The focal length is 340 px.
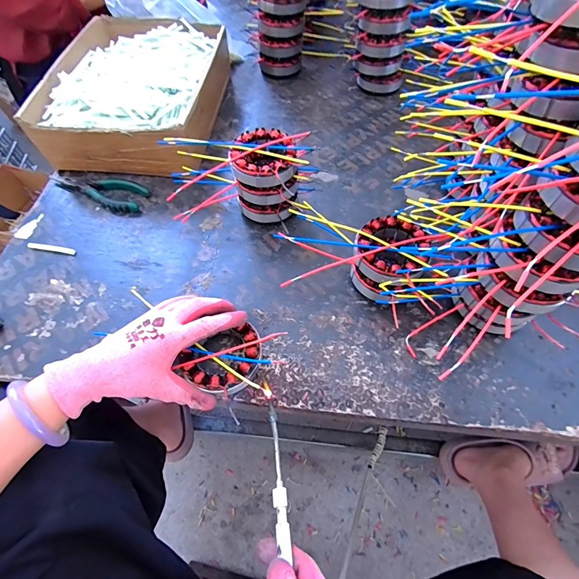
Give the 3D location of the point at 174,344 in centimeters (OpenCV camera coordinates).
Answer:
(-11.1, 5.3, 33.0)

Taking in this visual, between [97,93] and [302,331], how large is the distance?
1.504 ft

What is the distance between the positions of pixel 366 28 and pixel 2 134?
1151 mm

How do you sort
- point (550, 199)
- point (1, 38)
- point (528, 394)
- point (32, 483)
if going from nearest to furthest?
point (550, 199) < point (32, 483) < point (528, 394) < point (1, 38)

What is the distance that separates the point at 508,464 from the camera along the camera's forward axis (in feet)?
1.959

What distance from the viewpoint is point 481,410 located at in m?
0.358

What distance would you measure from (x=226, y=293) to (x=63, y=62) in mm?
469

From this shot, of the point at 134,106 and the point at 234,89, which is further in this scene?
the point at 234,89

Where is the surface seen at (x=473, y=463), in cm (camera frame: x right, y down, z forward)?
(34.1, 32.2, 63.4)

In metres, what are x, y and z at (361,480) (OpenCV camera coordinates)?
(0.169, 0.449, 0.807)

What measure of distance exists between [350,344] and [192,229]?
27.5cm

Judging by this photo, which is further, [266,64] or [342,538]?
[342,538]

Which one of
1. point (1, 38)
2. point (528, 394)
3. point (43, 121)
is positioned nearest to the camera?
point (528, 394)

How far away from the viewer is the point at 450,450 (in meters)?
0.665

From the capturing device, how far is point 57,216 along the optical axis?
1.667 feet

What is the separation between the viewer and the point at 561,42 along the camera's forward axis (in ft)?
0.852

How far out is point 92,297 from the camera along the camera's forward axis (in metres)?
0.435

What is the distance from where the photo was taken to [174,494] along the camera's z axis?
811mm

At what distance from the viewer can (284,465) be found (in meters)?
0.836

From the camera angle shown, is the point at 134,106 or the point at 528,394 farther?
the point at 134,106

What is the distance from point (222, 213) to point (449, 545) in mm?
826

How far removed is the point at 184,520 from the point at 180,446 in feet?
0.767

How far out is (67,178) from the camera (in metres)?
0.531
